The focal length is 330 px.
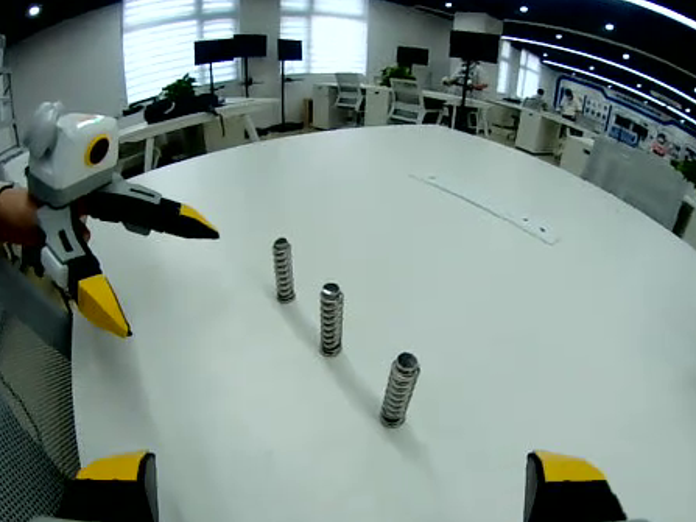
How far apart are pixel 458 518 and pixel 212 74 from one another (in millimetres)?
4890

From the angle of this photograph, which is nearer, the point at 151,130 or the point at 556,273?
the point at 556,273

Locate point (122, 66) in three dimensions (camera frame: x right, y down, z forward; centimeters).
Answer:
(-282.7, -264.5, 294.3)

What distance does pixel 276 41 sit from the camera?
398.9 centimetres

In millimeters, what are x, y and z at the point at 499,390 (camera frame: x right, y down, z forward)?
(115, 94, 216)

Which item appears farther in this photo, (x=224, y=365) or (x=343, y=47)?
(x=343, y=47)

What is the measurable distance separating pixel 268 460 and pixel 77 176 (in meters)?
0.250

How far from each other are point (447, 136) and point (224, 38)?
422.7 cm

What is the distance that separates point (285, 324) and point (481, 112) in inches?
167.58

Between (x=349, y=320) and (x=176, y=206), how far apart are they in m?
0.196

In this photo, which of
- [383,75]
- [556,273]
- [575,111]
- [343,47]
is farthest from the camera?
[575,111]

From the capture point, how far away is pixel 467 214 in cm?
47.7

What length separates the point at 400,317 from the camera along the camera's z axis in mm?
282

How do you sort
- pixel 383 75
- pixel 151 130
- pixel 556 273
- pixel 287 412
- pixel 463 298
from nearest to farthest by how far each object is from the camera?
pixel 287 412
pixel 463 298
pixel 556 273
pixel 151 130
pixel 383 75

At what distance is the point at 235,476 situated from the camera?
157mm

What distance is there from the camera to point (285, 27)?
395.0cm

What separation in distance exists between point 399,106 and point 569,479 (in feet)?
12.679

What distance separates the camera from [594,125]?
473.9 centimetres

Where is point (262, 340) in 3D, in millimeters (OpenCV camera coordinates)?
(-69, 63, 254)

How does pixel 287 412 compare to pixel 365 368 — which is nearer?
pixel 287 412

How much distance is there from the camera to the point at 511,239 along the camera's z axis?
1.374 ft

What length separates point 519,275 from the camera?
1.138 feet

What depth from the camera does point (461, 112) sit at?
3192 millimetres
